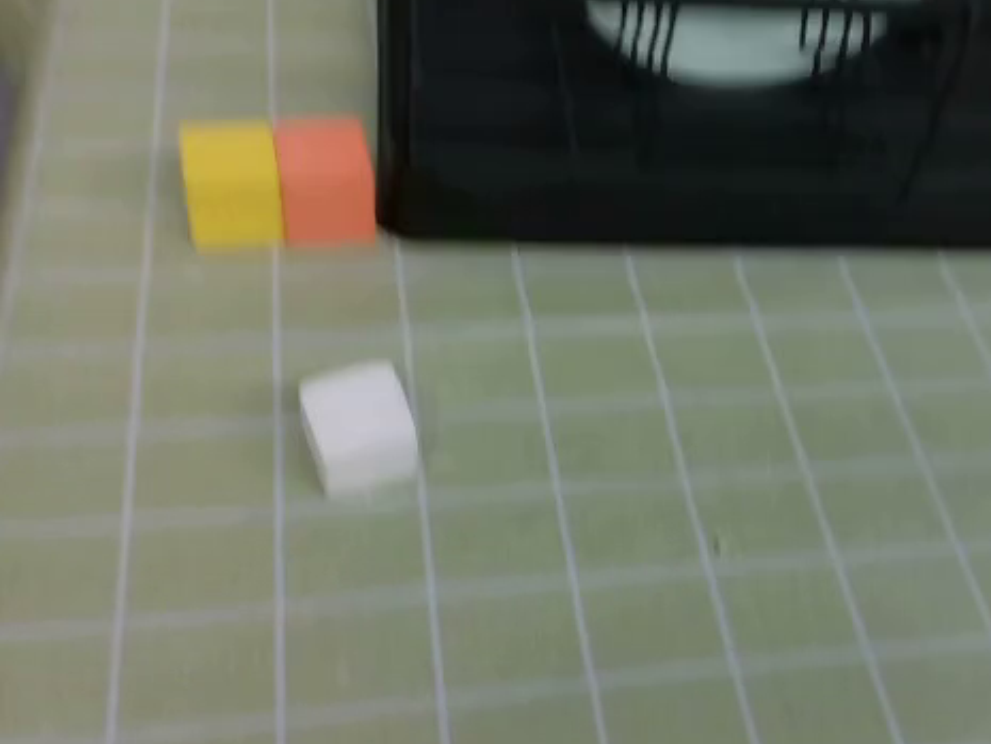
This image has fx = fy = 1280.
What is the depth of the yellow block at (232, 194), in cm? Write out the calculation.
True size ≈ 5.0 cm
Endpoints: (226, 125), (237, 248)
Size in the image = √((237 - 226)² + (248 - 125)²) = 123 px
Distance = focal length × true size / size in the image = 1280 × 5.0 / 123 = 52.0 cm
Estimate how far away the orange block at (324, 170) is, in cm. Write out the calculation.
True size ≈ 5.2 cm
Endpoints: (322, 118), (329, 243)
Size in the image = √((329 - 322)² + (243 - 118)²) = 125 px
Distance = focal length × true size / size in the image = 1280 × 5.2 / 125 = 53.2 cm
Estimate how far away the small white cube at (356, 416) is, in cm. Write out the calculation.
True size ≈ 4.4 cm
Endpoints: (343, 370), (377, 487)
Size in the image = √((377 - 343)² + (487 - 370)²) = 122 px
Distance = focal length × true size / size in the image = 1280 × 4.4 / 122 = 46.2 cm
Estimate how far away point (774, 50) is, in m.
0.634
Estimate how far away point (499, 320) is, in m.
0.542
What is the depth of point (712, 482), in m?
0.504
